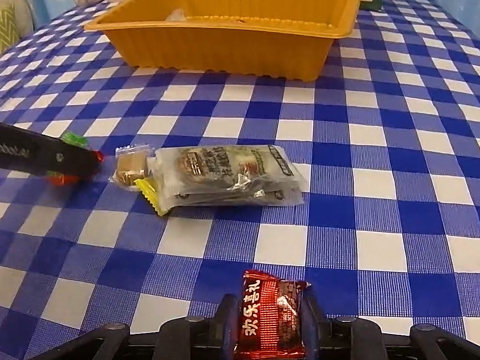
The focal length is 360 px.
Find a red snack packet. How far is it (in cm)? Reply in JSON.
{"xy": [269, 317], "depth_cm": 13.4}
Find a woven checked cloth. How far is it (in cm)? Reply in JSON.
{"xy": [455, 208], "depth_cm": 21.5}
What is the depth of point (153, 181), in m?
0.222
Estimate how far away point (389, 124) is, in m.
0.277
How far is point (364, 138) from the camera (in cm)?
26.4
